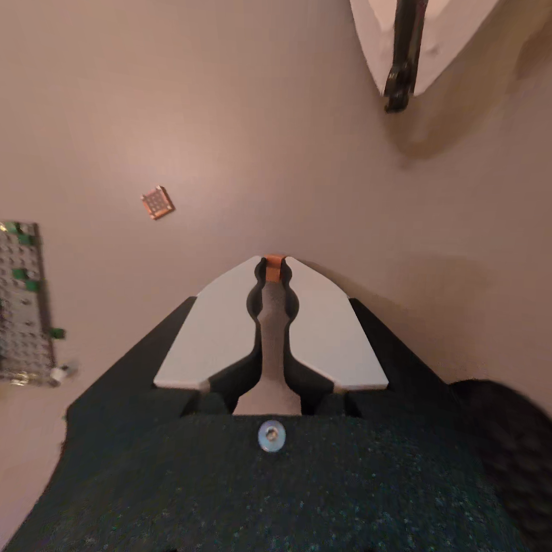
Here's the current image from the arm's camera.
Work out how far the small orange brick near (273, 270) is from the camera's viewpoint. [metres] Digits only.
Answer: 0.149
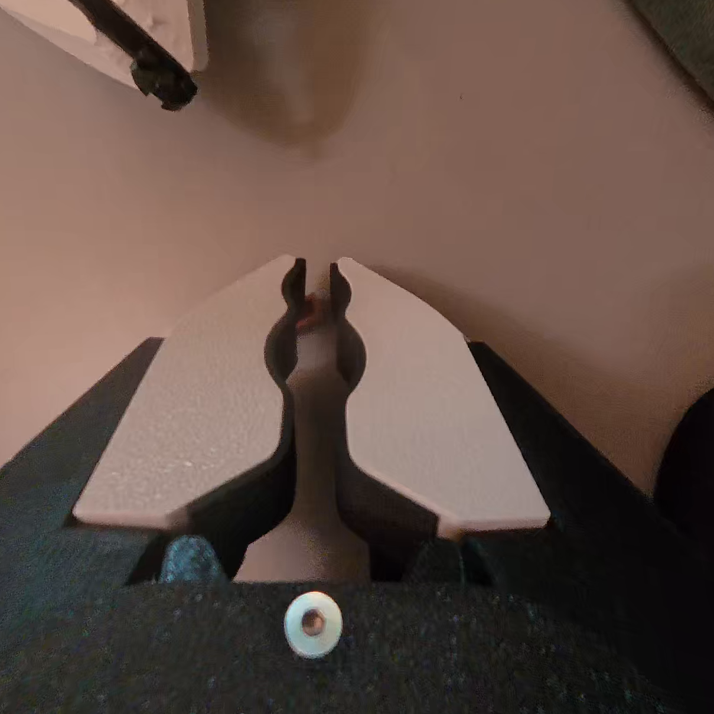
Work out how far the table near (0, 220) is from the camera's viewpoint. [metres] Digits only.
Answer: 0.162
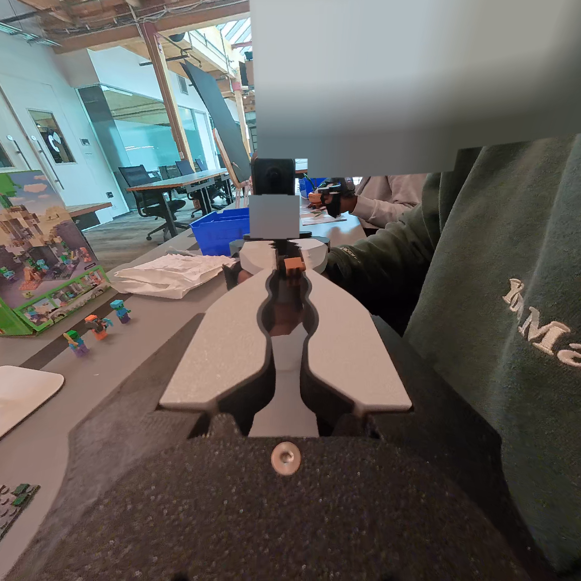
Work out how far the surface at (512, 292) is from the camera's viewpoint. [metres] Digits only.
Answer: 0.174
